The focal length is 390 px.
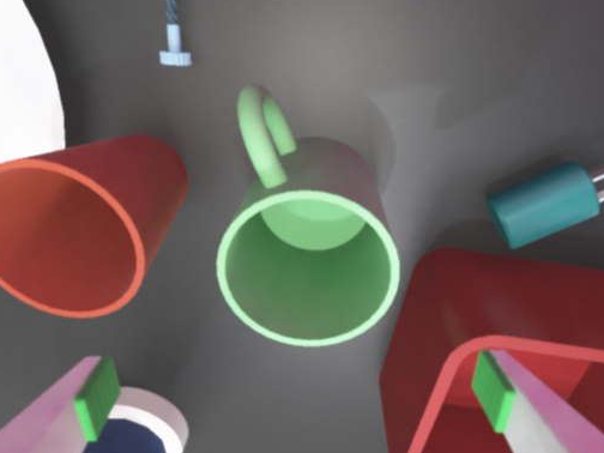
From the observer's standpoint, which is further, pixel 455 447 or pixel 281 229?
pixel 455 447

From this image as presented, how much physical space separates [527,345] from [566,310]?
42 mm

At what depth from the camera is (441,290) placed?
0.210m

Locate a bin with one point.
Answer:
[539, 319]

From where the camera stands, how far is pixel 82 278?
0.618 feet

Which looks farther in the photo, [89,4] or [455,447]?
[455,447]

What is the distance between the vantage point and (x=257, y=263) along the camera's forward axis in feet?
0.663

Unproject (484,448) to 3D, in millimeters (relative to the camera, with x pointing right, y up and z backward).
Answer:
(126, -154, -266)

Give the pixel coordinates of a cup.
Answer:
(72,224)

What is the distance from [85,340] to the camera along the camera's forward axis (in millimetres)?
297

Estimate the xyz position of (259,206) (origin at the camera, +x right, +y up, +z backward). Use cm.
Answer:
(-1.6, 0.7, -14.5)

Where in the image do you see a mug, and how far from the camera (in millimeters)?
(306, 243), 243 millimeters

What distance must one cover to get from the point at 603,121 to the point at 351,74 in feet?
0.443

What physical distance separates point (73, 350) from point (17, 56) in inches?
8.23

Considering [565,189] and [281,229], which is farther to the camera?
[281,229]

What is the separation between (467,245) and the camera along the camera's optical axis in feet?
0.790

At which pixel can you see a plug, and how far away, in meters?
(550,201), 0.198 meters

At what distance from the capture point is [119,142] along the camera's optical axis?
194 millimetres

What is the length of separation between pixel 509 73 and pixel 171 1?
6.64 inches

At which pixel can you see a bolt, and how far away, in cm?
[173,31], 19.1 cm

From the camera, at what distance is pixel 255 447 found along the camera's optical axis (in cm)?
33.9

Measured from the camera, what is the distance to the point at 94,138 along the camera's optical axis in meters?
0.227
